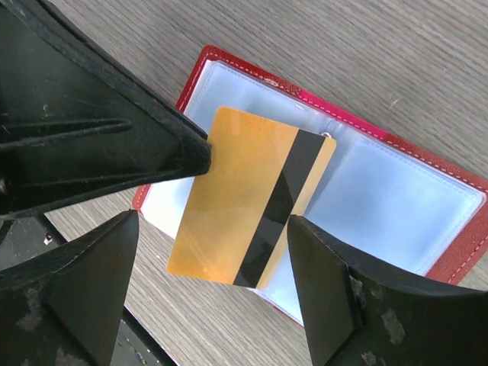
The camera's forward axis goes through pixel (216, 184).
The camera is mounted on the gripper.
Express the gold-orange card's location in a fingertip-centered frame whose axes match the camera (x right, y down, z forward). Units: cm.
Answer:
(2.0, -1.5, -0.8)
